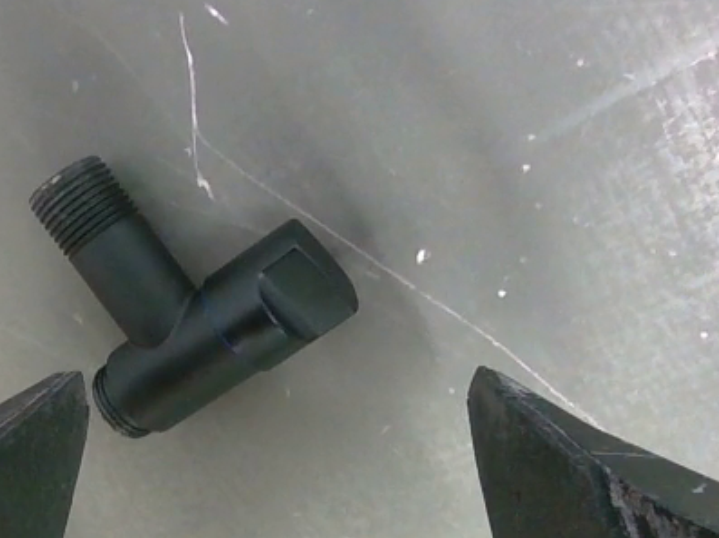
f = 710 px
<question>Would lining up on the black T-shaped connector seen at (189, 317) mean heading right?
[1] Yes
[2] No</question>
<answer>2</answer>
